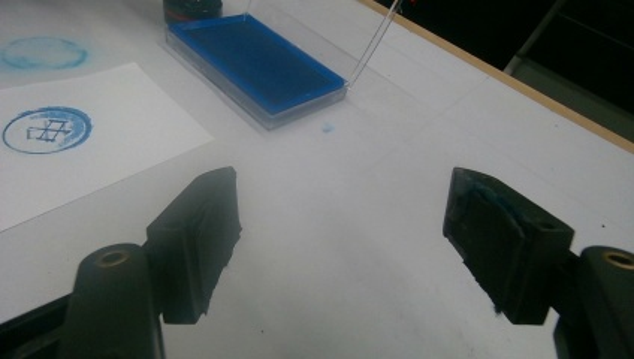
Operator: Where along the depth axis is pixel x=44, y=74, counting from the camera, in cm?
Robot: 22 cm
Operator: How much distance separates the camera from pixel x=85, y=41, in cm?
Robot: 25 cm
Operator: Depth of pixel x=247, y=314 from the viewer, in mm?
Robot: 144 mm
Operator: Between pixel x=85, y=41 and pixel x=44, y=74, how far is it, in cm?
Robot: 5 cm
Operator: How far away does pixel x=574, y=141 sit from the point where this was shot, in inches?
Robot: 13 in
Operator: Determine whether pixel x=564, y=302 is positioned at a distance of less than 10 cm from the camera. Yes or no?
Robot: yes
